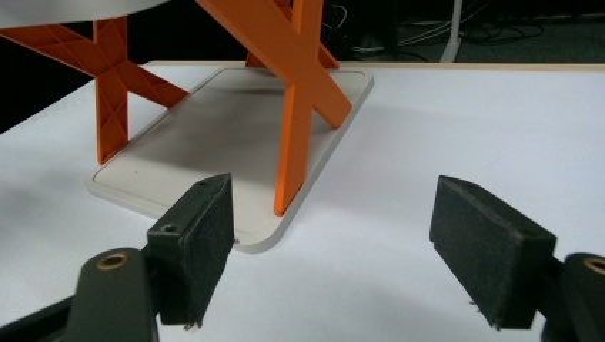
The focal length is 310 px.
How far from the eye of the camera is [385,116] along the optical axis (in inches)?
12.23

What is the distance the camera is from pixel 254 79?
41.5 centimetres

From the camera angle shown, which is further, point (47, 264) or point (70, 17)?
point (47, 264)

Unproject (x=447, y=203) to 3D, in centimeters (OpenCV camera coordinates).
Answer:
(4.3, 1.0, 9.2)

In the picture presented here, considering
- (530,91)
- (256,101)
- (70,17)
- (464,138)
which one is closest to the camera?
(70,17)

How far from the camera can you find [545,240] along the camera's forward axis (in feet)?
0.211

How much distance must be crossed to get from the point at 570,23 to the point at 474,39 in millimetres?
466

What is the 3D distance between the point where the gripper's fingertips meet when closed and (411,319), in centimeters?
10.9

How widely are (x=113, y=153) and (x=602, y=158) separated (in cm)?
44.6

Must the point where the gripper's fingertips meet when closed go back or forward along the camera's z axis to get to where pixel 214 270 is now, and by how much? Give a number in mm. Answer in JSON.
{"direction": "back", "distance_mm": 30}

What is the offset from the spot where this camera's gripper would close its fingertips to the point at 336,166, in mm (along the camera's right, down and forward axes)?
(21, -11, 161)

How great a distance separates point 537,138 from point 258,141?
0.785 ft

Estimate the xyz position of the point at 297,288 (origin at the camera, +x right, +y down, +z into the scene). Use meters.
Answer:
(-0.003, 0.076, 0.198)

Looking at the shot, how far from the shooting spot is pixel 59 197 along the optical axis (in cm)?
33.1

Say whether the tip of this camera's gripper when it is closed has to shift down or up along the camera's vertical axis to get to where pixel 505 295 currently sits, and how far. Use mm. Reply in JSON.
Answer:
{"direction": "down", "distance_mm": 22}

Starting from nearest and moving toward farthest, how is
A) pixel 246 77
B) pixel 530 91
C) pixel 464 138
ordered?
pixel 464 138 < pixel 530 91 < pixel 246 77

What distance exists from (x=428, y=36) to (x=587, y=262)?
2143mm

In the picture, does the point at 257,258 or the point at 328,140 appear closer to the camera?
the point at 257,258

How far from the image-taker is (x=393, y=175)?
0.251 m

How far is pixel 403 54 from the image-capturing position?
1833mm

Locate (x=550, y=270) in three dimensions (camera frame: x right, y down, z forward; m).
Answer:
(0.053, 0.021, 0.066)

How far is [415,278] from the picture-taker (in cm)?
18.7

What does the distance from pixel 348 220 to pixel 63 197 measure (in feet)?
1.008

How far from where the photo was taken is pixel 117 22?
1.050ft

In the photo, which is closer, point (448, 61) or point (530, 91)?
point (530, 91)

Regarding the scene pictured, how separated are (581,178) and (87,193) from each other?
43.4 cm

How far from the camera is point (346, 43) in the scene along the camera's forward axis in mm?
1873
